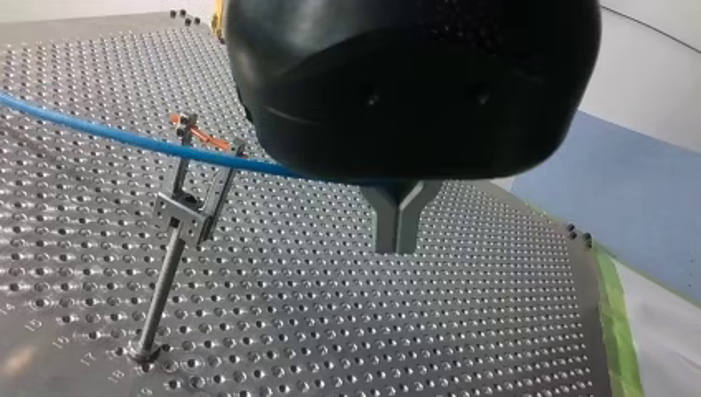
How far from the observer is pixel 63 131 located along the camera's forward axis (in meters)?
0.477

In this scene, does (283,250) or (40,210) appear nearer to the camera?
(40,210)

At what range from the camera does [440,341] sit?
1.512 feet

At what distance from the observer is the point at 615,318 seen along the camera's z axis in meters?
0.648

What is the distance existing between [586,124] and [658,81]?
191 mm

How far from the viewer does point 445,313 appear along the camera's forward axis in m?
0.502

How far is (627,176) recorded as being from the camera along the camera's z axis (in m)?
1.090

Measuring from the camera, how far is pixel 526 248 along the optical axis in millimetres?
706

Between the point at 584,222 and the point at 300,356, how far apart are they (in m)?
0.773

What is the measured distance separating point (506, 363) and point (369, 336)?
145 mm

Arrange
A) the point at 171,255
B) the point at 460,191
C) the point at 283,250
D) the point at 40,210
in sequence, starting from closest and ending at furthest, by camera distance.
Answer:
the point at 171,255, the point at 40,210, the point at 283,250, the point at 460,191

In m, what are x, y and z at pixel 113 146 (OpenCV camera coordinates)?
(-0.237, -0.066, 0.492)

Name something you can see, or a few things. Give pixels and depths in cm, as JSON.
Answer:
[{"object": "thin post", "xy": [161, 293], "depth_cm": 29.8}]

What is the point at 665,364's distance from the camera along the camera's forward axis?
2.048 ft

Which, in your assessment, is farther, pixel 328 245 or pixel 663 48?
pixel 663 48

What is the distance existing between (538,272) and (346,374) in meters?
0.377

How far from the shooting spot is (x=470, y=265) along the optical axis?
0.602 m

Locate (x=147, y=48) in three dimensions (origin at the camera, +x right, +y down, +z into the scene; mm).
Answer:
(-294, -233, 712)
